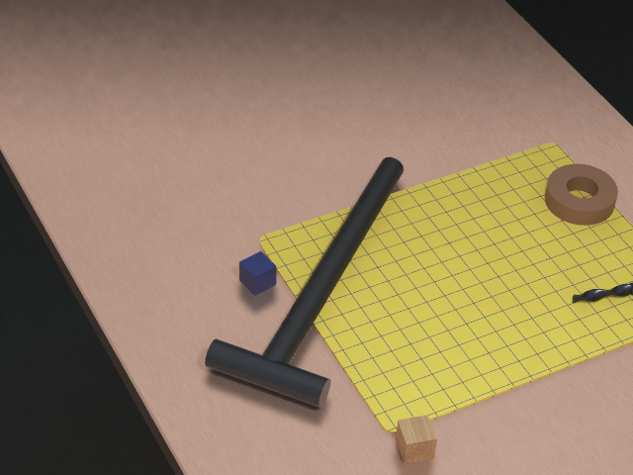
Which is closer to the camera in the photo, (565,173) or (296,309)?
(296,309)

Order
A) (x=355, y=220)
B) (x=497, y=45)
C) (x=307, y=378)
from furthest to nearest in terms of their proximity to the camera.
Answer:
(x=497, y=45)
(x=355, y=220)
(x=307, y=378)

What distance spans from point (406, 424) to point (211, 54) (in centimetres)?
57.1

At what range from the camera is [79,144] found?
5.187ft

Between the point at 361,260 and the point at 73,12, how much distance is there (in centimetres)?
50.5

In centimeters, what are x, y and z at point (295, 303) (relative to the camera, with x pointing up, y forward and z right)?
(-6.0, 140.3, -1.9)

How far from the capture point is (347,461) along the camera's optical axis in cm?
130.2

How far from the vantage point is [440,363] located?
1.381 meters

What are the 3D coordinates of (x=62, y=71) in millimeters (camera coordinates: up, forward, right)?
(180, 1666, -276)

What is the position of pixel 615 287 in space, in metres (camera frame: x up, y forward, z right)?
(-0.047, 1.447, 0.283)

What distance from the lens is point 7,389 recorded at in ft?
7.540

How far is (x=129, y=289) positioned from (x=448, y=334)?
302 mm

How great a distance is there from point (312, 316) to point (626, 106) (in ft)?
5.202

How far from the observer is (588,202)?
1.515 m

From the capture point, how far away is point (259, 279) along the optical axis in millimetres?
1426

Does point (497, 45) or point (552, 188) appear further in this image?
point (497, 45)

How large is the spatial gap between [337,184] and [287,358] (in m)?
0.258

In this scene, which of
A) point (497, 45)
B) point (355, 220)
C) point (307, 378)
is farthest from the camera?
point (497, 45)

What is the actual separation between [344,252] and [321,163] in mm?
156

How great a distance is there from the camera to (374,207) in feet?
4.914

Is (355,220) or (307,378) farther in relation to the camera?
(355,220)

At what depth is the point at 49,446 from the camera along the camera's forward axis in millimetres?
2224

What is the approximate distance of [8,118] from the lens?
5.273ft
